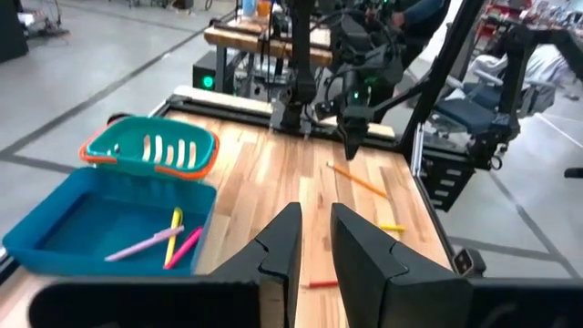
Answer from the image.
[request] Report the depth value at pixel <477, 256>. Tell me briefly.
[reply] Roughly 54.8 centimeters from the viewpoint.
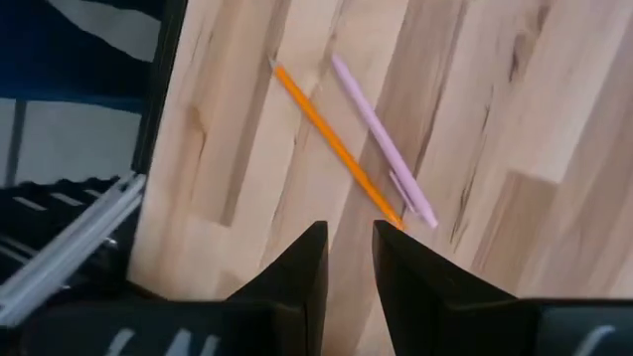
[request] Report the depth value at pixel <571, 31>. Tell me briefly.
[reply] Roughly 20.0 centimeters from the viewpoint.
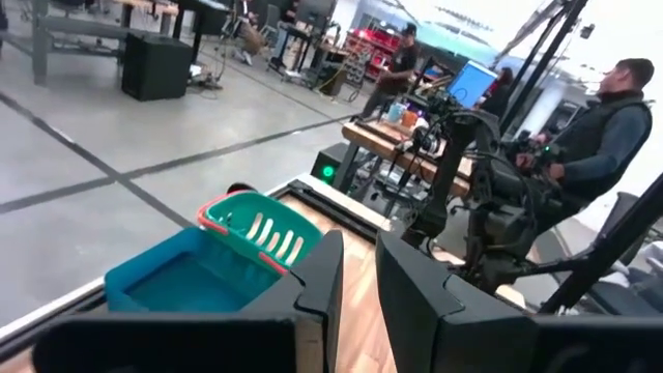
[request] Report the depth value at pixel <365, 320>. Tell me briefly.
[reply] Roughly 66.1 centimeters from the viewpoint.
